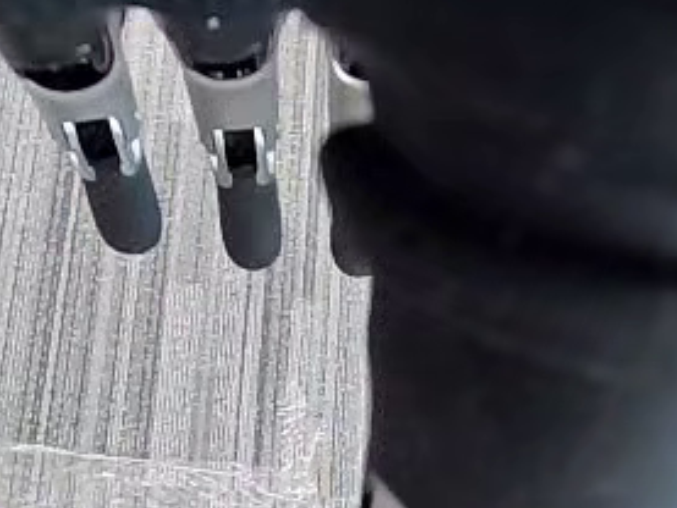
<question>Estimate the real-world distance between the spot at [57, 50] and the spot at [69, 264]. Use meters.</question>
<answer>0.537 m</answer>
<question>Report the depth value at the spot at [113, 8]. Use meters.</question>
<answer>0.075 m</answer>
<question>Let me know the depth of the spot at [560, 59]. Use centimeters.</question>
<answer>4.6 cm</answer>
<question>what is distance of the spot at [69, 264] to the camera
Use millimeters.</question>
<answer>608 mm</answer>
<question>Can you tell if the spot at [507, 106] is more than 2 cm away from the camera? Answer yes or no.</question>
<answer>Yes</answer>
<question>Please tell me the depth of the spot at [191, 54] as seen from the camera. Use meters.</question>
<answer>0.134 m</answer>
